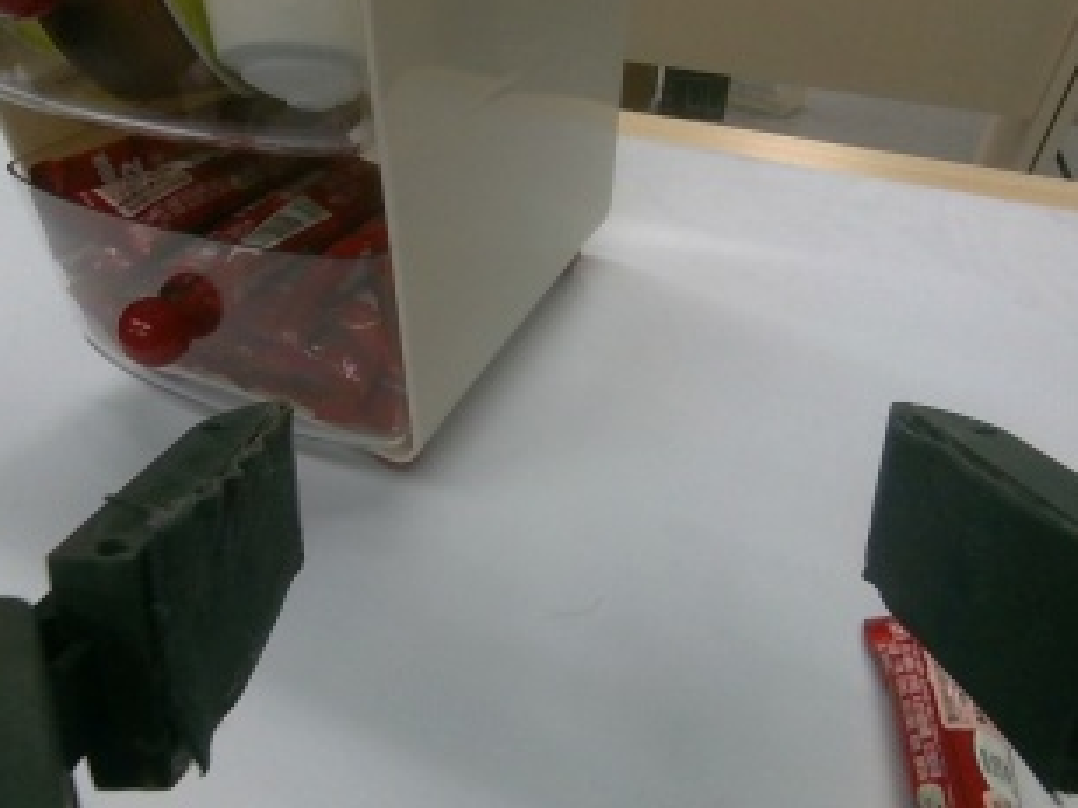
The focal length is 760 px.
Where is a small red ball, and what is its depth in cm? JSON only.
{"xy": [152, 323], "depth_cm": 18.4}
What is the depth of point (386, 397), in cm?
19.5
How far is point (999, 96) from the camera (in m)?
1.35
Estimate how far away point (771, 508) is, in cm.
21.8
